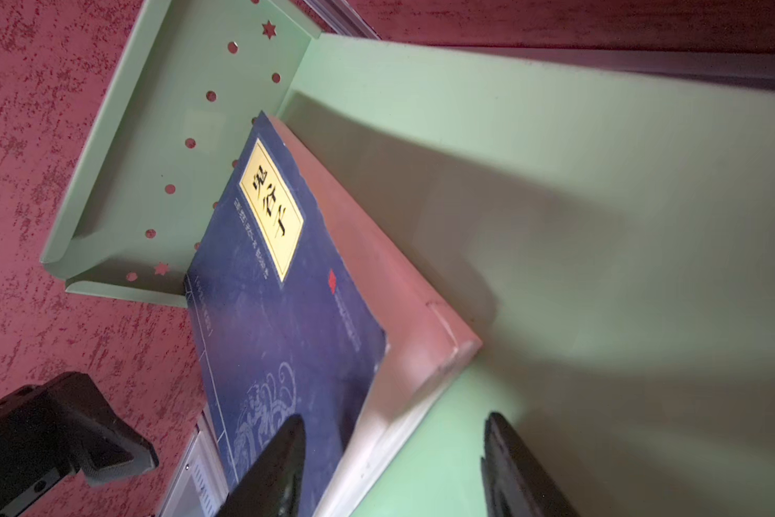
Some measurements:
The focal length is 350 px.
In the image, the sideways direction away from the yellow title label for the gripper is right.
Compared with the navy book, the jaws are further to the right in the image.
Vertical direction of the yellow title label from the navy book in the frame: up
